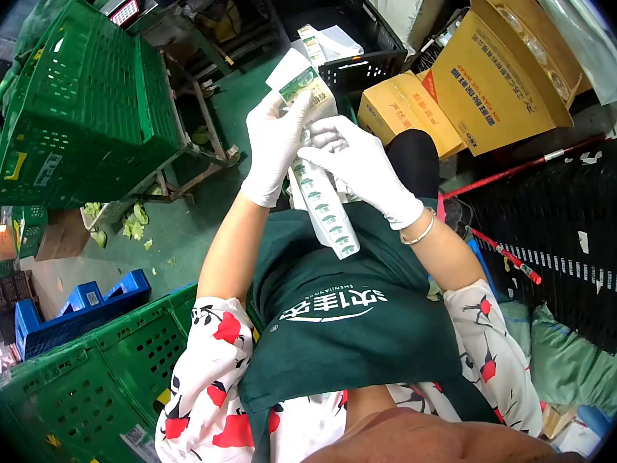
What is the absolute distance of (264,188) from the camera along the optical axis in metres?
0.279

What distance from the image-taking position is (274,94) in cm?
24.4

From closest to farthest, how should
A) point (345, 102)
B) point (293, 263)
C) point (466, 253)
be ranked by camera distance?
point (466, 253)
point (293, 263)
point (345, 102)

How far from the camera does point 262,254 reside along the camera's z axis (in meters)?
0.570

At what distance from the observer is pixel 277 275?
0.535m

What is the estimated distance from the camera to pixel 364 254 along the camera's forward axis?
1.506 ft

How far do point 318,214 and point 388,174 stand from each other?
0.120 m

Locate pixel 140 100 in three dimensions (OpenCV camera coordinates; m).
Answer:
(-0.520, -0.407, 0.514)

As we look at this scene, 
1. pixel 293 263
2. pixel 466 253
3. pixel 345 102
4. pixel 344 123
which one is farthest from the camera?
pixel 345 102

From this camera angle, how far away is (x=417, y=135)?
0.478 meters

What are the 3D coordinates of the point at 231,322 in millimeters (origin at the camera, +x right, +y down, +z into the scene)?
(-99, 118, 281)

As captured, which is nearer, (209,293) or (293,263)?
(209,293)

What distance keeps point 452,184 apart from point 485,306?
3.140 feet

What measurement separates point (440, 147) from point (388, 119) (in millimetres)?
203

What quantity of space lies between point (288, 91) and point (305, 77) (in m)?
0.028

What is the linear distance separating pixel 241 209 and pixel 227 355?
0.179 m

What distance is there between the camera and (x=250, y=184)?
287mm

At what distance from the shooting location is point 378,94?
0.697 metres

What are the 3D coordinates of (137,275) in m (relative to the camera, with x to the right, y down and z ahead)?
(-1.139, 0.296, 1.266)

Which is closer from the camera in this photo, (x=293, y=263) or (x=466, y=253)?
(x=466, y=253)

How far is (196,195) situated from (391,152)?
108.5 cm

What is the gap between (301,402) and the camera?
7.06 inches
